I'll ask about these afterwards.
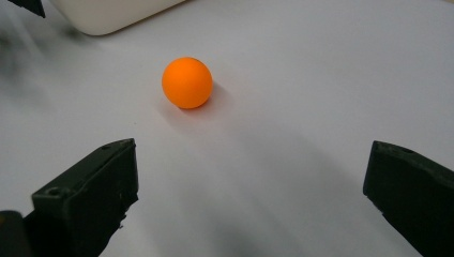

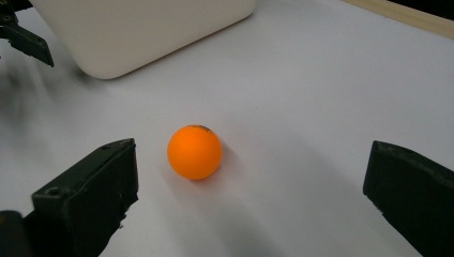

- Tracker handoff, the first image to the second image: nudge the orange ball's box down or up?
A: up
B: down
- B
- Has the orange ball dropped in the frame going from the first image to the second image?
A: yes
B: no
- A
